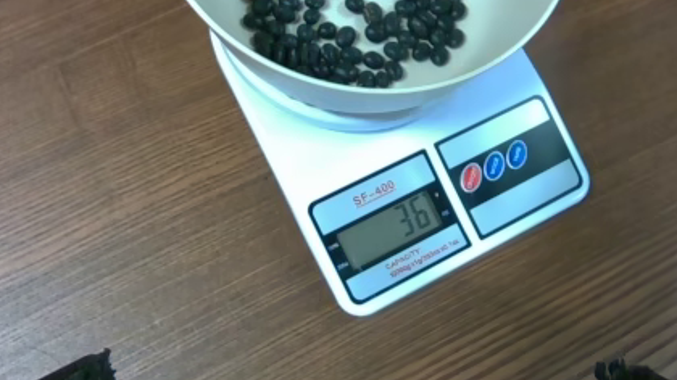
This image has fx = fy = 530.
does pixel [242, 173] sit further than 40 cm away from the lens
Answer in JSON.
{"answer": false}
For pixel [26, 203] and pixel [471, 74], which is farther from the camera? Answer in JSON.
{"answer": "pixel [26, 203]"}
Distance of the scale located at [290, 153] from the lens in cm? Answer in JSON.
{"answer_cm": 26.2}
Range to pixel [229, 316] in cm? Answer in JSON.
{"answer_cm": 26.6}
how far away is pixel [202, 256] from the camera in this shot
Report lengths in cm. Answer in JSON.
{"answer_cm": 27.2}
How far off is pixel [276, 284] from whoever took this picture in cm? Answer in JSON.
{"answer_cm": 27.1}
